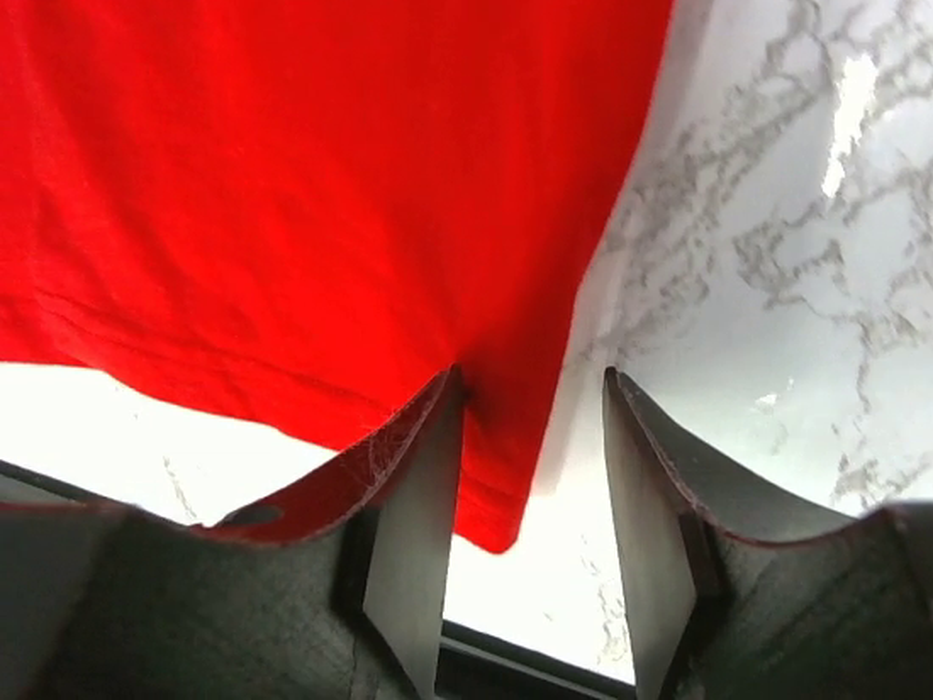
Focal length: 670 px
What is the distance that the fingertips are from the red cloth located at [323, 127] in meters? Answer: 0.072 metres
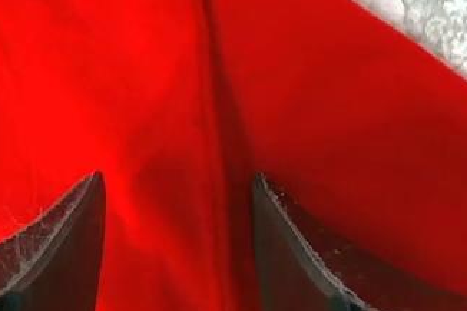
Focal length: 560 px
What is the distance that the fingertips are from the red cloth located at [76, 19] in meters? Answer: 0.061 metres
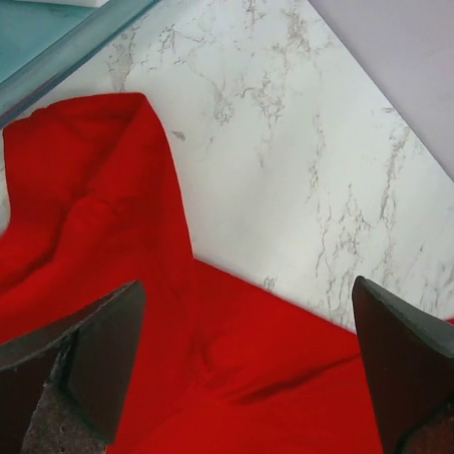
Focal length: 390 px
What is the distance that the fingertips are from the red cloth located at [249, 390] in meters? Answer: 0.240 metres
